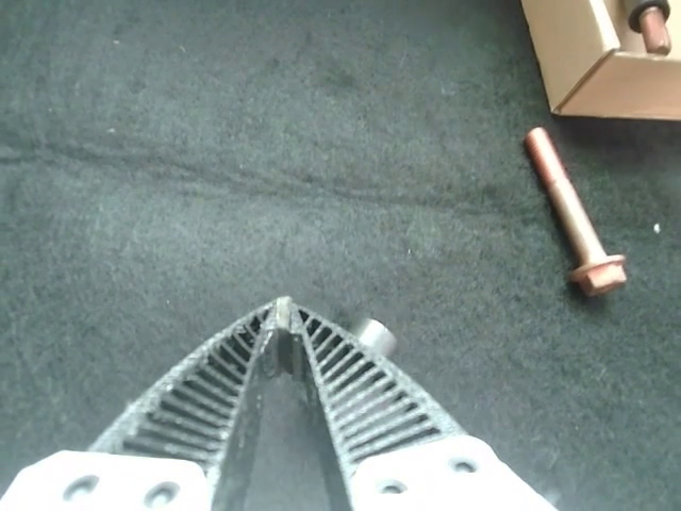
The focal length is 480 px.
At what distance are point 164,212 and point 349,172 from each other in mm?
71

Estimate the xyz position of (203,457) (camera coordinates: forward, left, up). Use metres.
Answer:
(0.080, 0.021, -0.034)

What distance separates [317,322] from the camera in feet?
0.388

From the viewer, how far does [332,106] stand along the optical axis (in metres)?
0.198

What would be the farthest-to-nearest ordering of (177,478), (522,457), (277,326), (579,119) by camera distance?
(579,119) → (522,457) → (277,326) → (177,478)

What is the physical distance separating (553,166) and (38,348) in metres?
0.199

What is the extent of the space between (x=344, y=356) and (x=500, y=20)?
0.200 meters

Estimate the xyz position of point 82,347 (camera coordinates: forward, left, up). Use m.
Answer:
(0.153, 0.078, -0.031)

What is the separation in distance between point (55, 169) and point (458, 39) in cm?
17.8

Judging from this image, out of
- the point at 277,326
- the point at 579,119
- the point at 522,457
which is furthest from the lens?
the point at 579,119

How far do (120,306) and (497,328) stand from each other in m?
0.132

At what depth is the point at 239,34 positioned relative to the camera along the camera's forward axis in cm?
20.4

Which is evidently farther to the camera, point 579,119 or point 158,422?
point 579,119

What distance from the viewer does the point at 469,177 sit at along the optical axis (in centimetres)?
19.8

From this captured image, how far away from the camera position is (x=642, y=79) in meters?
0.201

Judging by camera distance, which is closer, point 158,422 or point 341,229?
point 158,422

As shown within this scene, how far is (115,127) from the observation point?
0.181 m

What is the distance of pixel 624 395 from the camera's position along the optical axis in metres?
0.178

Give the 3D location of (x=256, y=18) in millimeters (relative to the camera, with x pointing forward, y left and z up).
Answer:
(208, 31, 99)

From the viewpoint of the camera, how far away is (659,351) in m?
0.186

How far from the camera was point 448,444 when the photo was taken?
3.16 inches

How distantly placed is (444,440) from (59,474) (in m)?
0.060
